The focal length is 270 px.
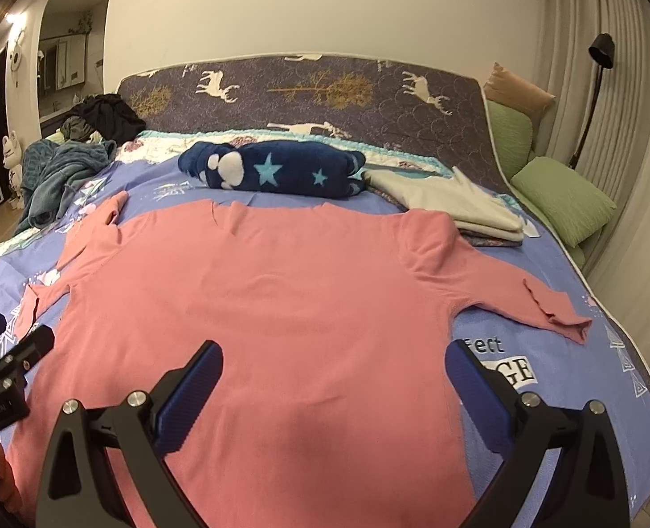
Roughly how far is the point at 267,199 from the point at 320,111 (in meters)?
0.781

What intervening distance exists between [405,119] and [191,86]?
3.331 ft

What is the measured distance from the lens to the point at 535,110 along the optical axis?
976 millimetres

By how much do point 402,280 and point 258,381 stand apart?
17.6 centimetres

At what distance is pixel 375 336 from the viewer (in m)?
0.224

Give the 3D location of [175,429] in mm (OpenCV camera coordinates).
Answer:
(-47, 52, 65)

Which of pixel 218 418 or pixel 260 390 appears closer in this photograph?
pixel 218 418

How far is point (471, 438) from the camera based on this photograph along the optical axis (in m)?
0.152

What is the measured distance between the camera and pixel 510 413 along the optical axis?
57 mm

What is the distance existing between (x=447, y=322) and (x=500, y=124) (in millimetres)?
1323

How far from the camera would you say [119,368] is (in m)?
0.165

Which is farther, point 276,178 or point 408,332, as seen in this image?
point 276,178

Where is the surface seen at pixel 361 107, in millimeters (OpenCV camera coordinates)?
(151, -655, 1013)

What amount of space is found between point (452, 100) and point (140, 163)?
132.6 cm

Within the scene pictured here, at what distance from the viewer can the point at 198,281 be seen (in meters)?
0.256

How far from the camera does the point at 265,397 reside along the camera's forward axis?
17.4 centimetres

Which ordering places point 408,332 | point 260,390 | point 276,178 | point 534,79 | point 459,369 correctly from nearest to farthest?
point 459,369, point 260,390, point 408,332, point 276,178, point 534,79

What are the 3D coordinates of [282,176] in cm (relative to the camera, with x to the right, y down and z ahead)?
(-7.1, -14.6, 43.6)

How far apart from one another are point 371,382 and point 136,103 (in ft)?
5.178

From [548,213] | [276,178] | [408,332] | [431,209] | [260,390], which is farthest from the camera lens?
[548,213]

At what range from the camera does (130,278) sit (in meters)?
0.247

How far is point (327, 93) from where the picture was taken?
1.014 meters

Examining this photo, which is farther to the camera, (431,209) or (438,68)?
(438,68)
